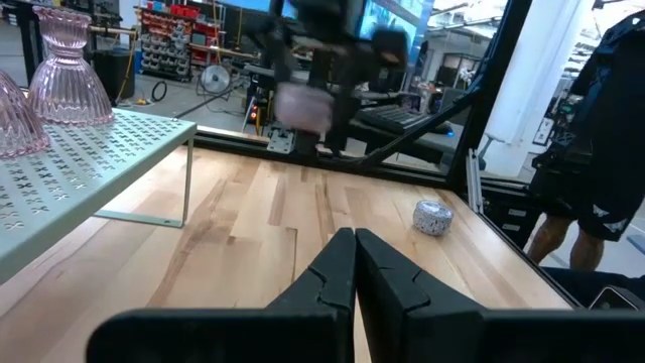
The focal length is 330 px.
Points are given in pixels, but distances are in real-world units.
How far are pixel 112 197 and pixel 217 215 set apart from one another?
0.258 m

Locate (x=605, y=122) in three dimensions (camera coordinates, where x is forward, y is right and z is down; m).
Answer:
(0.735, 0.637, -0.142)

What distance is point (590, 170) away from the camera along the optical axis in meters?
0.771

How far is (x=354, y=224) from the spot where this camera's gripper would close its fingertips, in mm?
412

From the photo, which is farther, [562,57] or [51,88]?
[562,57]

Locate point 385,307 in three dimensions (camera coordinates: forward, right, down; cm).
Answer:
(7.0, 1.3, 2.6)

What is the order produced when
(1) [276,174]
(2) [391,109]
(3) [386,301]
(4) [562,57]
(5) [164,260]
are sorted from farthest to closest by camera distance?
1. (4) [562,57]
2. (2) [391,109]
3. (1) [276,174]
4. (5) [164,260]
5. (3) [386,301]

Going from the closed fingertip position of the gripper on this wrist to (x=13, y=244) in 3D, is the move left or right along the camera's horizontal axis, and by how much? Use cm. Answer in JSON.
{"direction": "left", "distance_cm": 14.5}

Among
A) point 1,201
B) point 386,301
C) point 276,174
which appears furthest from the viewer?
point 276,174

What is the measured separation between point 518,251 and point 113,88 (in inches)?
174.94

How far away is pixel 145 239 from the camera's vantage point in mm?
379

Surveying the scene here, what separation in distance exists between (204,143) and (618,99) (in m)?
0.920

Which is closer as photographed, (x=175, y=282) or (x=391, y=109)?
(x=175, y=282)

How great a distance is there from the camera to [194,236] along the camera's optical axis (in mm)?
402

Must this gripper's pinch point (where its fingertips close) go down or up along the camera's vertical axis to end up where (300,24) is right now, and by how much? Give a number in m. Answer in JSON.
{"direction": "up", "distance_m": 0.195}

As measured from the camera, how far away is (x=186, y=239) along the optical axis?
395 millimetres

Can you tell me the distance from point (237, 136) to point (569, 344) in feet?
2.593

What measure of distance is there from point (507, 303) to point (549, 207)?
1.756 feet

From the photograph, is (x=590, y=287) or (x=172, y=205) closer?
(x=172, y=205)

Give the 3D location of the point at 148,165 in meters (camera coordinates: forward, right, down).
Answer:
(0.261, -0.142, -0.015)

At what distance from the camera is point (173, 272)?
1.101ft

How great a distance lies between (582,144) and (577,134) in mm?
27

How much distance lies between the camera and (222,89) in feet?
15.750

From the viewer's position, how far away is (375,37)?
0.330m

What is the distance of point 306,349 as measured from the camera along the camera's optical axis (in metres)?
0.036

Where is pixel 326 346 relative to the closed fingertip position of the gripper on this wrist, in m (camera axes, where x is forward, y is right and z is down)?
(-0.074, -0.010, -0.001)

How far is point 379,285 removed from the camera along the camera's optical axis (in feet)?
0.242
